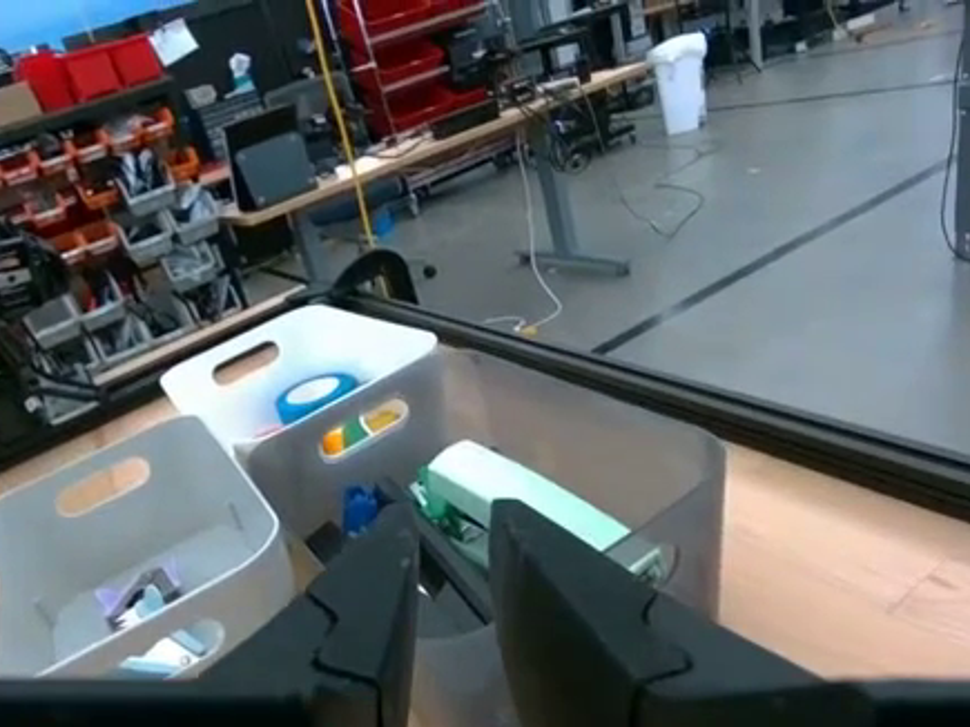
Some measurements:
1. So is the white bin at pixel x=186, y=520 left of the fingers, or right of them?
Left.
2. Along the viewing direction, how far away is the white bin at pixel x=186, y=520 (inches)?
18.2 inches.
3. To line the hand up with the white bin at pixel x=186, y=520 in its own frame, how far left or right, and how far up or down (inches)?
Left 5.3 inches, down 6.9 inches.
